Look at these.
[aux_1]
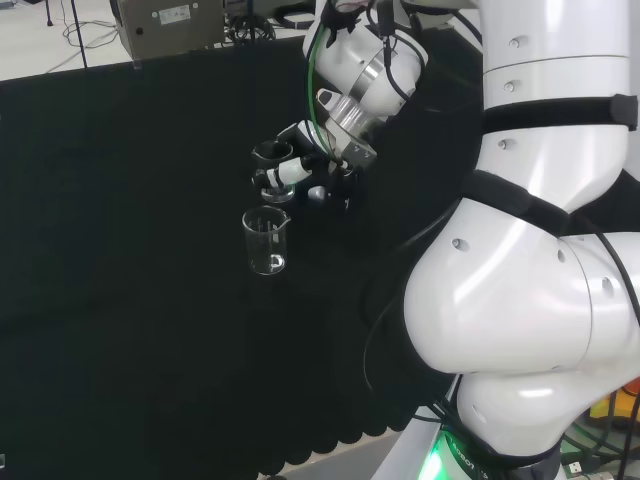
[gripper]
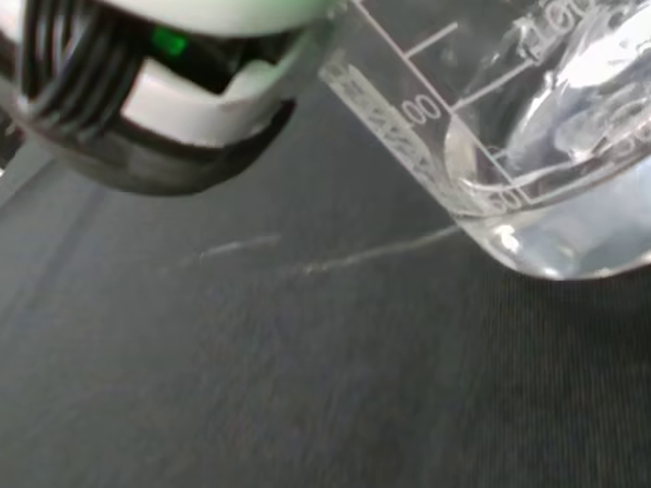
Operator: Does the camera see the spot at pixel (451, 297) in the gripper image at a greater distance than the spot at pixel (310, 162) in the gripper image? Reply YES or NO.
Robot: NO
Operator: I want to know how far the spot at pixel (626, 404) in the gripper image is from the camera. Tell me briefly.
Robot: The depth is 111 millimeters.
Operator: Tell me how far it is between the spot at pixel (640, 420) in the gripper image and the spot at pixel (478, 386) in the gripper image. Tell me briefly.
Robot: 31 millimeters
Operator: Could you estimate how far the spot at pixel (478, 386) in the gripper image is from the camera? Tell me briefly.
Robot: Roughly 133 millimeters from the viewpoint.
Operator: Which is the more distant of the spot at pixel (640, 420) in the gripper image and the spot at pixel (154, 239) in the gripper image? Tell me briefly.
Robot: It would be the spot at pixel (154, 239) in the gripper image.
